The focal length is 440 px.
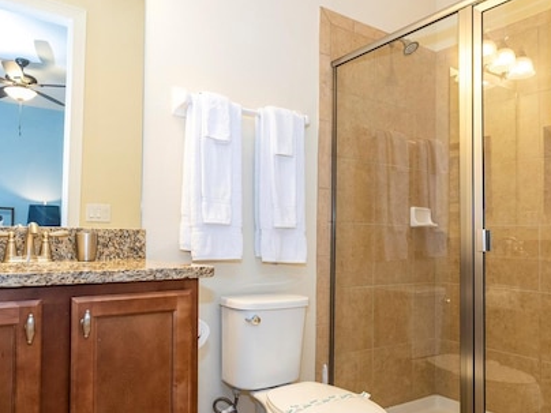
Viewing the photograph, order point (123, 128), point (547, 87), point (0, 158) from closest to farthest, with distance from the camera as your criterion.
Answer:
point (0, 158) < point (123, 128) < point (547, 87)

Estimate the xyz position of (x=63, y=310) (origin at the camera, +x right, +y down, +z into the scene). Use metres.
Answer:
(-0.54, 0.27, 1.06)

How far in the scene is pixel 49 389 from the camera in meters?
1.02

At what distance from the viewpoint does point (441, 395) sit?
2202 millimetres

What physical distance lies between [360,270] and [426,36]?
3.89 feet

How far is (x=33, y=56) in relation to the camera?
5.00ft

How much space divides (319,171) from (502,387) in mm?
1306

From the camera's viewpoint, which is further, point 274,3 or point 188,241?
point 274,3

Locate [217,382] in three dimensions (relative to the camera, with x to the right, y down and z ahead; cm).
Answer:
(-25, 77, 185)

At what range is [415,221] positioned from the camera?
2313mm

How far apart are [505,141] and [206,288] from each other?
147 cm

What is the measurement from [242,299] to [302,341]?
0.37 meters

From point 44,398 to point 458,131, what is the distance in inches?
73.9

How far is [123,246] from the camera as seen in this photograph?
1.65 metres

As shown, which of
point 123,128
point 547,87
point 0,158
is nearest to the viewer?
point 0,158

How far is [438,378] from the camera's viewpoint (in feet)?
7.42

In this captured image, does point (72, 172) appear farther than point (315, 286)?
No

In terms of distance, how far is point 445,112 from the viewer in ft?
7.10

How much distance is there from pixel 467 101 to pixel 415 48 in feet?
1.55

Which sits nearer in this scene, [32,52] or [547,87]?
[32,52]

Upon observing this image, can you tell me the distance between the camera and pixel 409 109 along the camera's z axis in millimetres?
2354

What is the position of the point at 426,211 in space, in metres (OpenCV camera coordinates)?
(0.75, 0.03, 2.27)

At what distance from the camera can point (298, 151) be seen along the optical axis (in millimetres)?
2085
